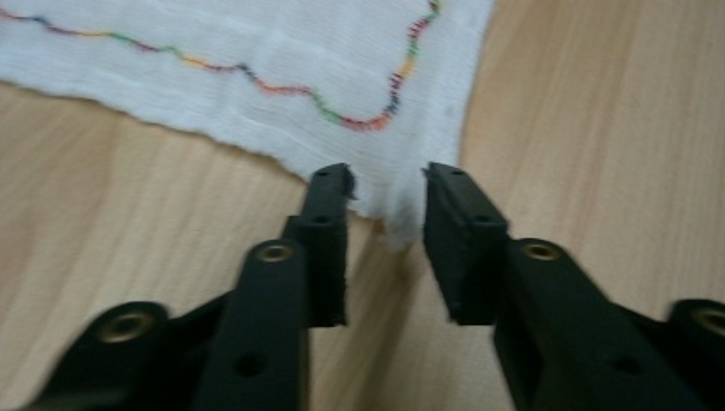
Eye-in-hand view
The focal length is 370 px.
What is the Euclidean distance between the spot at column 334, row 276 and the cloth near column 257, row 52 (cm)?
Answer: 11.3 cm
Now determine: the spot at column 308, row 154 or the spot at column 334, row 276, which is farther from the camera?
Answer: The spot at column 308, row 154
Can you estimate how far the spot at column 308, row 154 is from the spot at column 387, row 134 (cm)?
Answer: 3.0 cm
which one is more distant the cloth near column 257, row 52 or the spot at column 436, row 244
Answer: The cloth near column 257, row 52
What's the range from the camera to the spot at column 618, row 146 (cm)?
Answer: 14.0 cm
The spot at column 518, row 184: less than 8.2 cm from camera? (Y/N)
Answer: N
the depth at the spot at column 387, row 134 (cm)?
Answer: 14.0 cm
